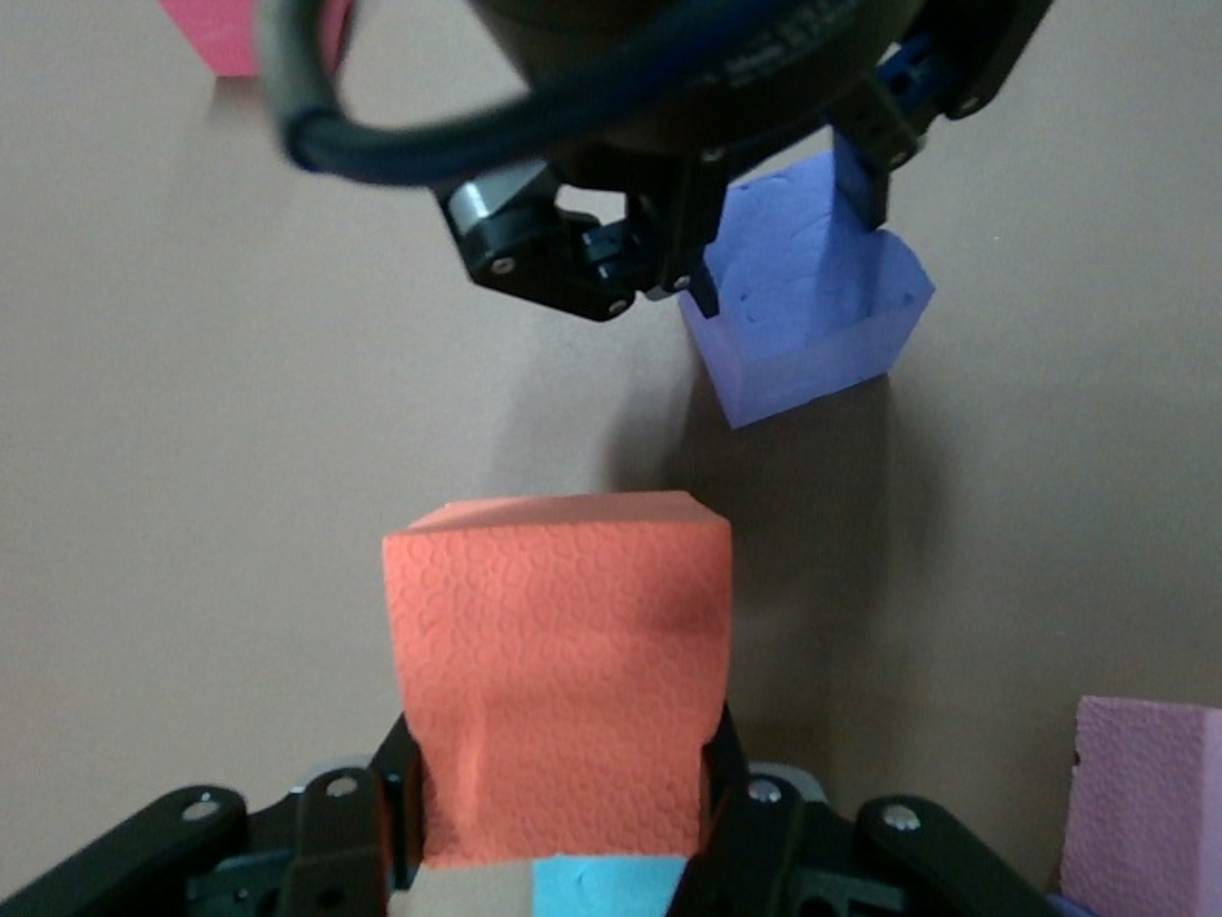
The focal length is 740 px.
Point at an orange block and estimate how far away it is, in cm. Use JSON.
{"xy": [562, 621], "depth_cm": 12.4}
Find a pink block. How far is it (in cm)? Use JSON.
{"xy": [1142, 835], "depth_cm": 19.3}
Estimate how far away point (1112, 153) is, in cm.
28.8
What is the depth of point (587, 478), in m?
0.28
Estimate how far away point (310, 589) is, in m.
0.28
